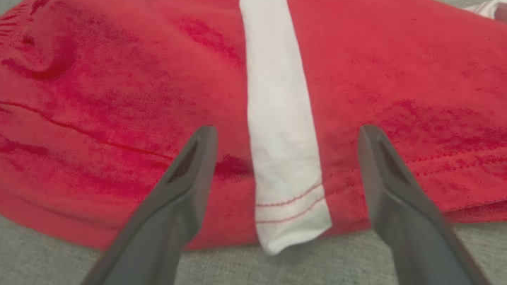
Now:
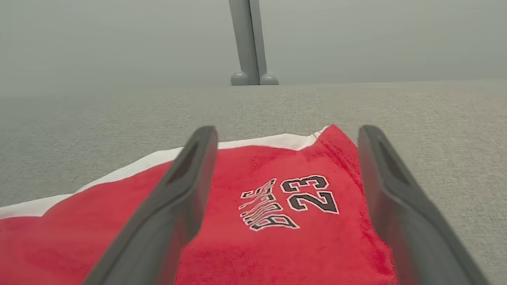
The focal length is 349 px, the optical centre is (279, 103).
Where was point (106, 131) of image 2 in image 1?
out of view
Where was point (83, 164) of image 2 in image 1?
out of view
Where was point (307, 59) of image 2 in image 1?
out of view
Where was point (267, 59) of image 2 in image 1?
out of view
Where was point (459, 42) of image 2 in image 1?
out of view
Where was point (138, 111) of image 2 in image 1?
out of view
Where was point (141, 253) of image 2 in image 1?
on the gripper
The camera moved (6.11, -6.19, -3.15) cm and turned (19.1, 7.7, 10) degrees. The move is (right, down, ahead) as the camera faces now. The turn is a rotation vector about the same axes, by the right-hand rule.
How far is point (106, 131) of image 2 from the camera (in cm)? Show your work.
Same point in image 1: out of view, so can't triangulate
Depth ~ 36.0 cm
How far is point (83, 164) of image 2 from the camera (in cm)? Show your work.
Same point in image 1: out of view, so can't triangulate
Depth ~ 31.3 cm
